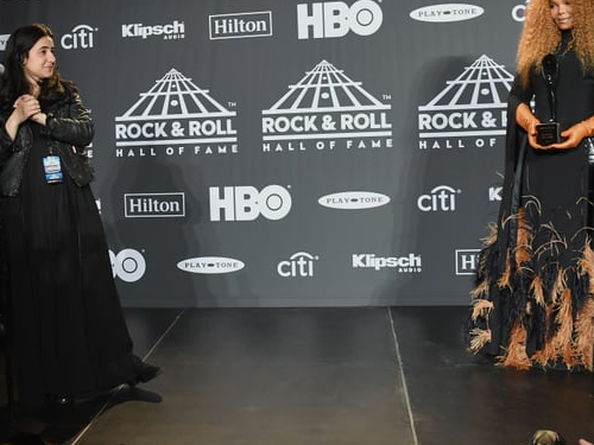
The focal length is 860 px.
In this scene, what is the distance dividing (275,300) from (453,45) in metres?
1.96

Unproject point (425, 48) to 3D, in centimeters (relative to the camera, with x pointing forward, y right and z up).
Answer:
(547, 79, 109)

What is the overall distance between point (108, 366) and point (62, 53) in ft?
8.95

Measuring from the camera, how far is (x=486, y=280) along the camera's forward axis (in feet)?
14.1

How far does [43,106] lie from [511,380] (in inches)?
92.2

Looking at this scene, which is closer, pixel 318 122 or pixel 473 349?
pixel 473 349

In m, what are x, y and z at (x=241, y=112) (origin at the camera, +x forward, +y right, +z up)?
(5.58, -0.36, 0.72)

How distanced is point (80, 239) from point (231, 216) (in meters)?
2.06

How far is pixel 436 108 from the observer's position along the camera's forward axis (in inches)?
215

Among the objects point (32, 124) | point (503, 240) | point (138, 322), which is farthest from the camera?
point (138, 322)

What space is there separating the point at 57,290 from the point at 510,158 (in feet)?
7.31

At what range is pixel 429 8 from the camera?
17.9ft

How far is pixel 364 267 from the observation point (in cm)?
560

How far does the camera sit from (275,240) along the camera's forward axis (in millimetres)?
5615

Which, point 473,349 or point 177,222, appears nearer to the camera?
point 473,349

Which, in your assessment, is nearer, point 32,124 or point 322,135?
point 32,124

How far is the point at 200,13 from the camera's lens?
5.56 metres

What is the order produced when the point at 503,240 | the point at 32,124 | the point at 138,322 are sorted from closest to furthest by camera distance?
the point at 32,124 → the point at 503,240 → the point at 138,322

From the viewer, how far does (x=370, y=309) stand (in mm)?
5491

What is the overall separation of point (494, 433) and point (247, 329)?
2.08 m

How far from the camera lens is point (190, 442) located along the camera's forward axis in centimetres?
318

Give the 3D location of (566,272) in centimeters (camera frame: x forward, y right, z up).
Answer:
(399, 117, -21)

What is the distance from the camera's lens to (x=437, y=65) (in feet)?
18.0
